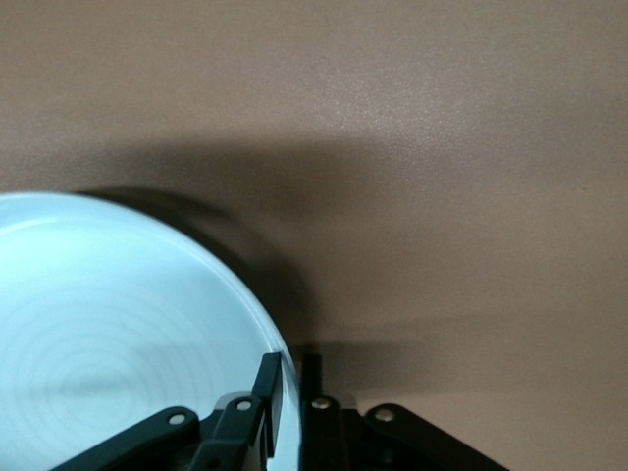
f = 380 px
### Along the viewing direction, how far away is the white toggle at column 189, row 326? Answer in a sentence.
I can't find the white toggle in this picture.

